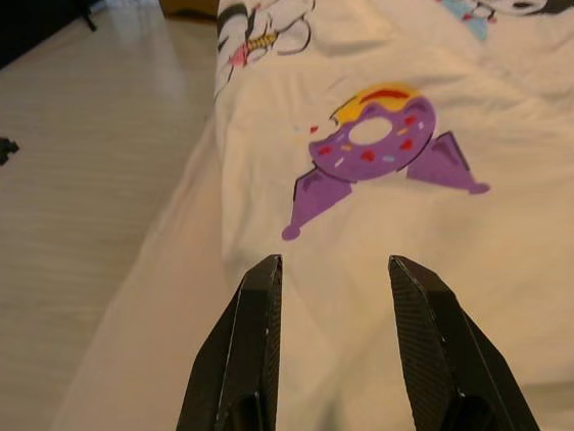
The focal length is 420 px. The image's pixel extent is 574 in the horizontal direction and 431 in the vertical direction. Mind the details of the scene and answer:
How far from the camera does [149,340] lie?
1.016 feet

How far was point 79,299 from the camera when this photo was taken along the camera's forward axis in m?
0.841

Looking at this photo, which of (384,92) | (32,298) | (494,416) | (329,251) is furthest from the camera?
(32,298)

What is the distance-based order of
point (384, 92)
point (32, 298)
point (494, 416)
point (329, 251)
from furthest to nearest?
point (32, 298)
point (384, 92)
point (329, 251)
point (494, 416)

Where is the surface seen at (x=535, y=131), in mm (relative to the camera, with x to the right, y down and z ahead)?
(134, -45, 219)

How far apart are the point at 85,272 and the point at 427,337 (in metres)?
0.914

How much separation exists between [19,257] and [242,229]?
2.778ft

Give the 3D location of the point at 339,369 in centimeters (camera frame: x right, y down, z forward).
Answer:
(2.2, 6.4, 17.3)

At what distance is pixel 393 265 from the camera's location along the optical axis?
11.2 centimetres

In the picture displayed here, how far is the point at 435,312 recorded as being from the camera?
8.2cm

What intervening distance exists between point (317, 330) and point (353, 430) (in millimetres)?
51

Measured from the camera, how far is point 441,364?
0.074 meters

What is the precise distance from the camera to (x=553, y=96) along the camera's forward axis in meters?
0.382

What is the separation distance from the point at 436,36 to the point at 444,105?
0.448 feet

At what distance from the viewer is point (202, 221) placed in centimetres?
38.2

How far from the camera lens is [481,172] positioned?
0.708ft

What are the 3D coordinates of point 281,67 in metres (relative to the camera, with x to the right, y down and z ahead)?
(-0.004, -0.121, 0.347)

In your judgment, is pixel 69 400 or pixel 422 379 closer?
pixel 422 379

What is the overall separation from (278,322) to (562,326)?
0.109 metres

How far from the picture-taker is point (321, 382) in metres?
0.175

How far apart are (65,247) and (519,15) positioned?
91.4 cm

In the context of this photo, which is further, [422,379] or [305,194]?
[305,194]
